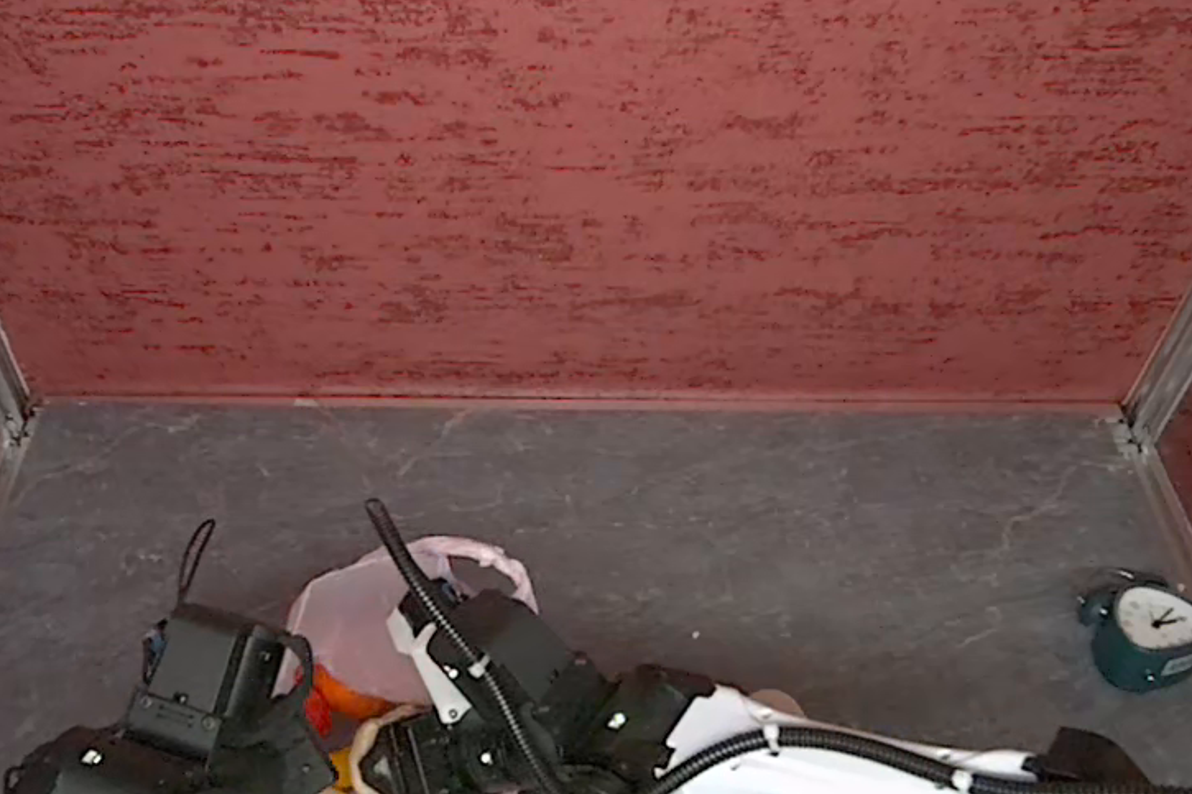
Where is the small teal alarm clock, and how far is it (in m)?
(1150, 633), 1.018 m
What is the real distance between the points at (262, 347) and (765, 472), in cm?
52.8
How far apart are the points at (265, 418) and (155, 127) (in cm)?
31.7
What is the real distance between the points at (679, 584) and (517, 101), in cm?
44.9
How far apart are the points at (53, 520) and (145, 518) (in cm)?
8.7
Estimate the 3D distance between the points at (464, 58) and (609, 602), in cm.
48.1
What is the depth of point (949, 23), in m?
0.947
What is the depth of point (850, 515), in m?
1.155
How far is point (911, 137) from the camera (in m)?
1.028
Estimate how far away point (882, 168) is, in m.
1.051
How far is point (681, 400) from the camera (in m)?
1.279
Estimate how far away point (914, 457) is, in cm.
120.7
